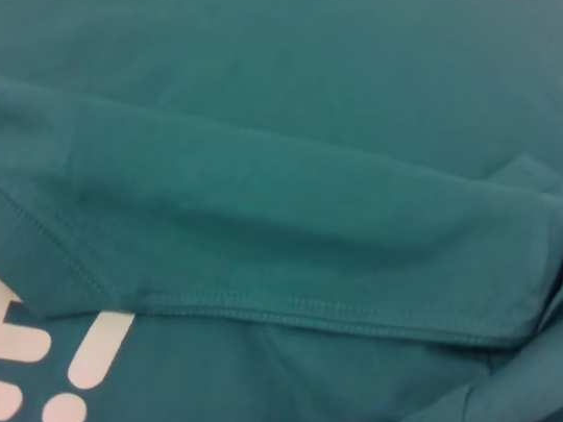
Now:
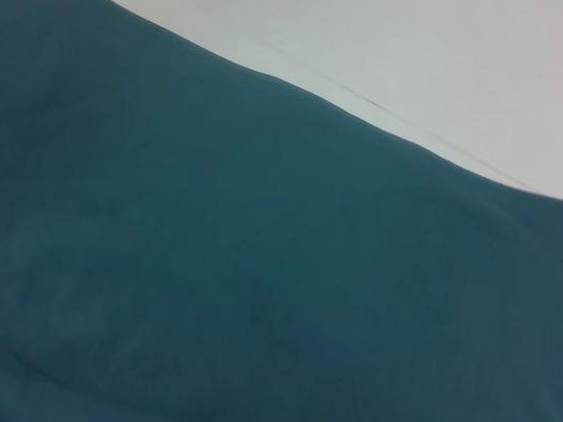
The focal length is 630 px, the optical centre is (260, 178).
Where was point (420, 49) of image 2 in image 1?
out of view
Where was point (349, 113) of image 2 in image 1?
out of view
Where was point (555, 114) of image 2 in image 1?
out of view
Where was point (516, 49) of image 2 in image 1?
out of view
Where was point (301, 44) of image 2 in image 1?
out of view
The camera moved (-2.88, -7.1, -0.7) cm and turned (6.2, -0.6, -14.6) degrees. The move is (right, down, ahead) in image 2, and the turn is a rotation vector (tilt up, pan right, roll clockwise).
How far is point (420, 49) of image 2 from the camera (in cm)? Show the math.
Same point in image 1: out of view, so can't triangulate
Estimated depth: about 49.8 cm
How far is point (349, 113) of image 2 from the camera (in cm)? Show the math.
Same point in image 1: out of view, so can't triangulate
Estimated depth: about 42.3 cm
